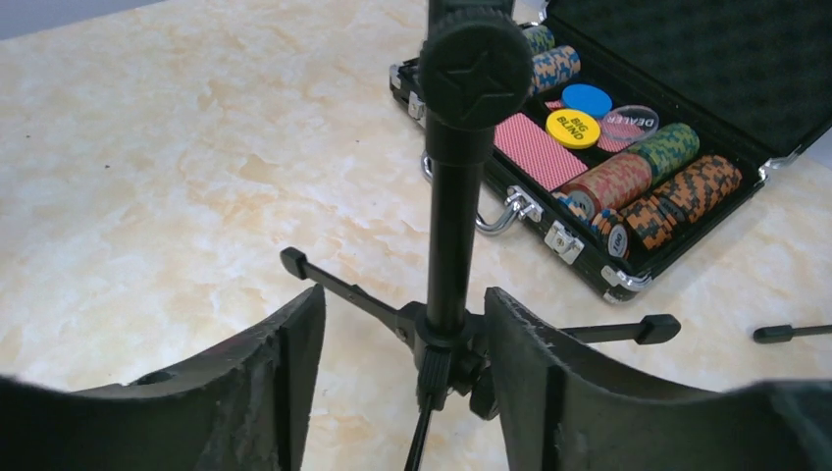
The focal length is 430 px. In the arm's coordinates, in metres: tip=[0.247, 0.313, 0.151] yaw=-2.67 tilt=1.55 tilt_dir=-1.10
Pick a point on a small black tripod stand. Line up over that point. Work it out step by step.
Small black tripod stand: at (475, 58)
Going straight down, the gripper lands at: (404, 296)
Offset right in the picture: about 0.007 m
Offset up in the picture: about -0.002 m
Picture right, in the arm's axes = (cos(yaw), sin(yaw)) = (cos(-2.67), sin(-2.67)) = (-0.891, -0.454)
Picture up, in the arm's axes = (-sin(yaw), cos(yaw)) = (0.454, -0.891)
Move = offset right * picture right + offset up * picture up = 0.007 * (-0.891, -0.454) + (-0.002) * (0.454, -0.891) = (-0.007, -0.001) m
New position = tip + move = (0.247, 0.313) + (-0.007, -0.001) = (0.240, 0.312) m
Distance to move = sqrt((-0.007)^2 + (-0.001)^2) = 0.007 m
Lined up before moving (within 0.02 m)? 0.007 < 0.02, so yes
